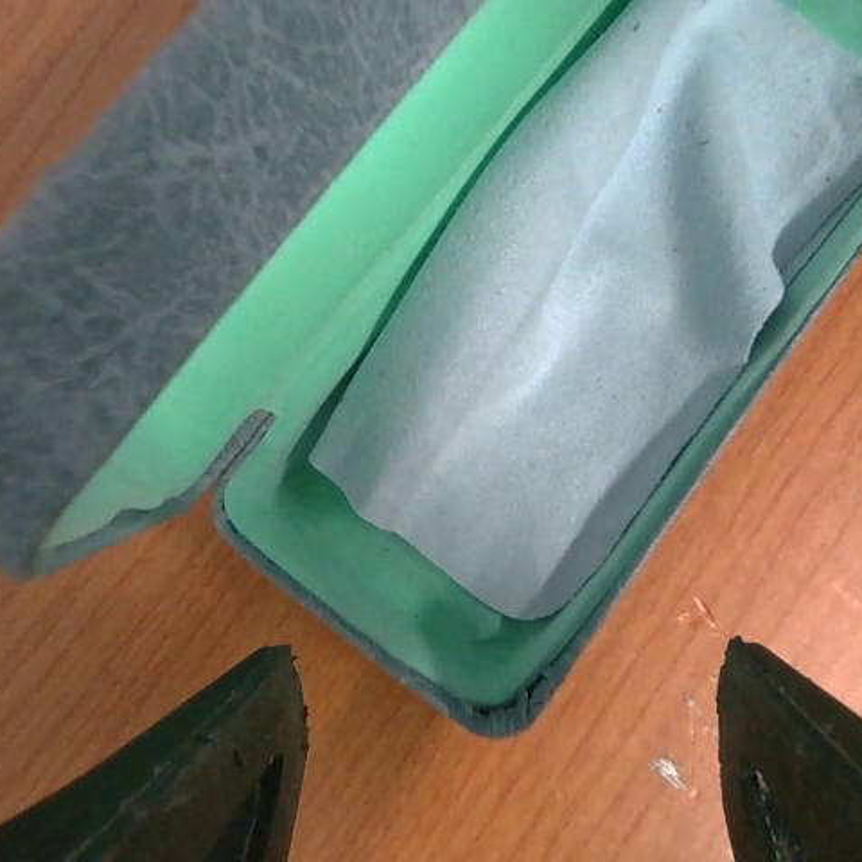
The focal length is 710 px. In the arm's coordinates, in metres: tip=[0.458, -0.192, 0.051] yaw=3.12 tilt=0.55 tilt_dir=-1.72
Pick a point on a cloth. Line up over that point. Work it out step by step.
Cloth: pixel (595, 306)
Spot straight below the gripper: (495, 647)
Gap right in the picture ≈ 0.020 m
Gap up in the picture ≈ 0.063 m
Picture right, in the arm's axes = (cos(yaw), sin(yaw)) = (cos(3.12), sin(3.12)) = (-1.000, 0.022)
Picture up, in the arm's axes = (-sin(yaw), cos(yaw)) = (-0.022, -1.000)
Move = gap right × picture right + gap up × picture up = 0.020 × (-1.000, 0.022) + 0.063 × (-0.022, -1.000) = (-0.021, -0.063) m
Goal = tip + move = (0.458, -0.192) + (-0.021, -0.063) = (0.437, -0.255) m
Distance to move = √((-0.021)² + (-0.063)²) = 0.066 m
Lined up already (within 0.02 m)? 0.066 ≥ 0.02, so no
